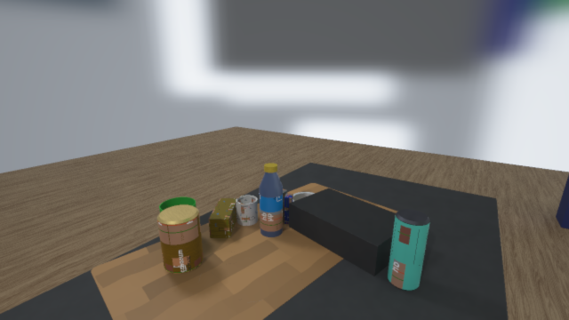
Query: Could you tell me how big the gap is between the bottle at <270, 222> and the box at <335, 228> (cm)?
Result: 2
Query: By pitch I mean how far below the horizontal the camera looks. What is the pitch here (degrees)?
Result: 17
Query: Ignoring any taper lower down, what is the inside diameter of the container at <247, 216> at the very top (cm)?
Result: 5
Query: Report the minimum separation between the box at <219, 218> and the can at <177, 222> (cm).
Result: 5
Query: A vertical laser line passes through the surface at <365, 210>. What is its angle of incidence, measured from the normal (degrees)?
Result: 0
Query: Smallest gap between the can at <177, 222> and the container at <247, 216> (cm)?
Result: 14
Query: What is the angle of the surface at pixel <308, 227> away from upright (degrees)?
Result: 0
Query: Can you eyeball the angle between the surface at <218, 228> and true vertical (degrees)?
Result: 0
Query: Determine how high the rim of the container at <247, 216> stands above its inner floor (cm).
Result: 5
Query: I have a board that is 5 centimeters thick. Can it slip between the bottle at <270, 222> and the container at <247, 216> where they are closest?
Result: Nope
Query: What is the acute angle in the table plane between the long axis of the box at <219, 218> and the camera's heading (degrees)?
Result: 1
